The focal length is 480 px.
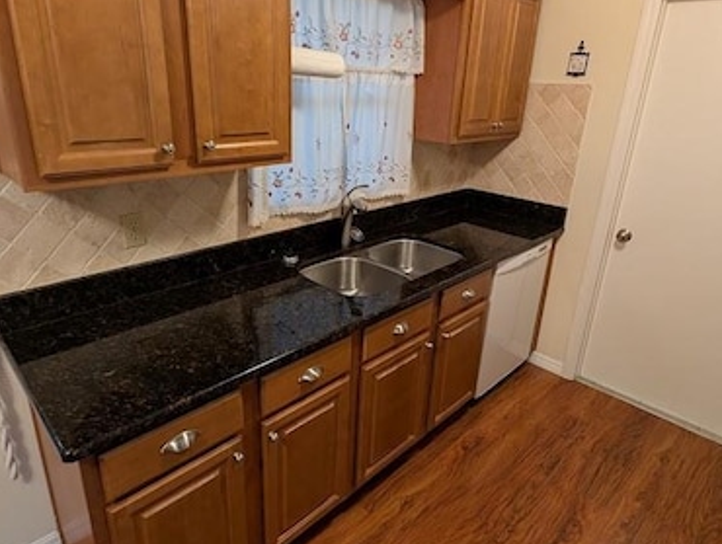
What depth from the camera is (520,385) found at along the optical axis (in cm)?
276

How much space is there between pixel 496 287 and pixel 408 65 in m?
1.10

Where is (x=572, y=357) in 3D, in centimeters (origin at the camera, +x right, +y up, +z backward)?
(119, -47, -278)

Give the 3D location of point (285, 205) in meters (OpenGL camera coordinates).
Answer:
(-0.31, 0.28, -1.99)

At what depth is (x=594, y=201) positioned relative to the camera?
2.47 meters

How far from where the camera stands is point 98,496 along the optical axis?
1.12 metres

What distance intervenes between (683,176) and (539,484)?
4.98ft

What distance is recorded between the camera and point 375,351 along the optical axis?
171 cm

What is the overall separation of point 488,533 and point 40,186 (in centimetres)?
186

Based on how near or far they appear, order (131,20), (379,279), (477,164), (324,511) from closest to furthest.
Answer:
(131,20), (324,511), (379,279), (477,164)

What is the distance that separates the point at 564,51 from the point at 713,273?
1.27 meters

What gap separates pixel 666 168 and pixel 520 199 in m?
0.72

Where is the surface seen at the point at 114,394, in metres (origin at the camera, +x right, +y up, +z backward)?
(-0.59, -0.29, -1.18)

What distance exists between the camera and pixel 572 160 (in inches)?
98.2

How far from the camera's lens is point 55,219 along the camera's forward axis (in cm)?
141

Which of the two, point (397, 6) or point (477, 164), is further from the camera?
point (477, 164)

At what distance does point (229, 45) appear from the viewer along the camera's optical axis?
4.23 feet

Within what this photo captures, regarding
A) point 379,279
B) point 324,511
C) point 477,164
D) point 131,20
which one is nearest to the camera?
point 131,20

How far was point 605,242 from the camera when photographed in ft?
8.20

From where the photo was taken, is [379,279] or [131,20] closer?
[131,20]

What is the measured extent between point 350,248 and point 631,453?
5.28 feet

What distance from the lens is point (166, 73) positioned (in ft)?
3.92
